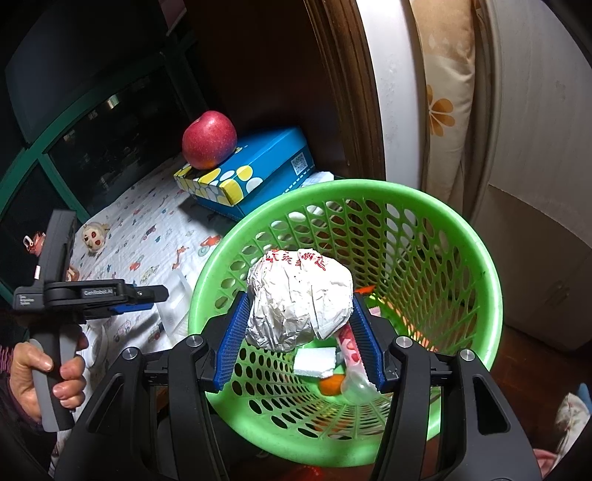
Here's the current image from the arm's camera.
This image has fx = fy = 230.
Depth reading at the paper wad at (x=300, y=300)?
94 mm

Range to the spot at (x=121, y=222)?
567 mm

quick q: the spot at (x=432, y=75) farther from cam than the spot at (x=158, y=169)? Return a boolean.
false

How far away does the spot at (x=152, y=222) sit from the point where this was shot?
475 mm

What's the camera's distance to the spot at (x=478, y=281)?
140 mm

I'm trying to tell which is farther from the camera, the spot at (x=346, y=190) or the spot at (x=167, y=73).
the spot at (x=167, y=73)

